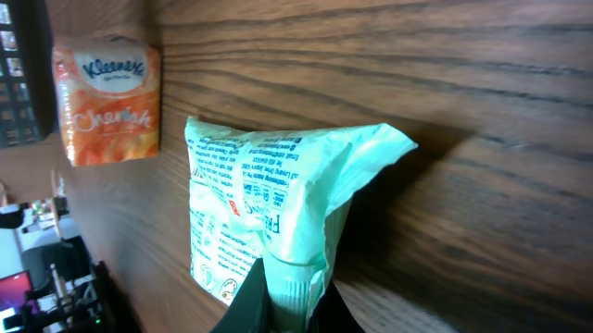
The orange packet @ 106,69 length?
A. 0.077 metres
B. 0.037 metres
A.
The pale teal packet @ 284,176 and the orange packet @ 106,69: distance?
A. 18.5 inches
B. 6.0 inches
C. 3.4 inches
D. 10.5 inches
B.
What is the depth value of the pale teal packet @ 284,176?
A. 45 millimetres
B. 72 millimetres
B.
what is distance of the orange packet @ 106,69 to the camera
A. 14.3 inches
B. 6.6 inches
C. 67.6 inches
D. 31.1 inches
B.
